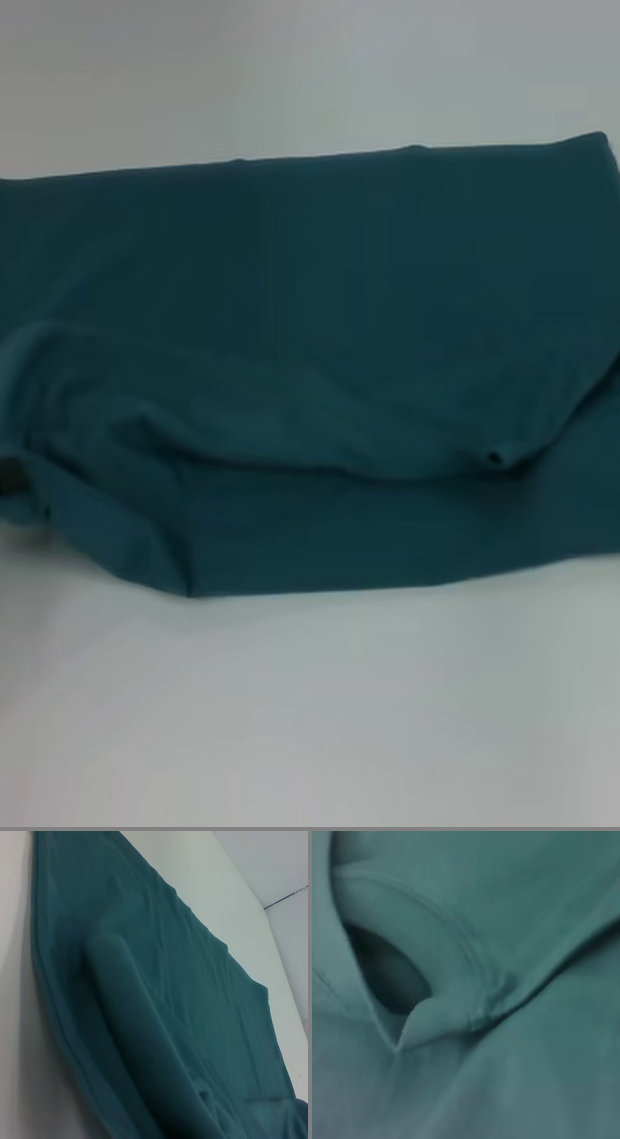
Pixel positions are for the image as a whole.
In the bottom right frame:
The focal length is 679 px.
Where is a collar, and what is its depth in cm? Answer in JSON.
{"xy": [387, 976], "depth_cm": 29.4}
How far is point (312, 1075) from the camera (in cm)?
28.6
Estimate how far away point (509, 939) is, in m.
0.280
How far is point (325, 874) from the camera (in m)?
0.339
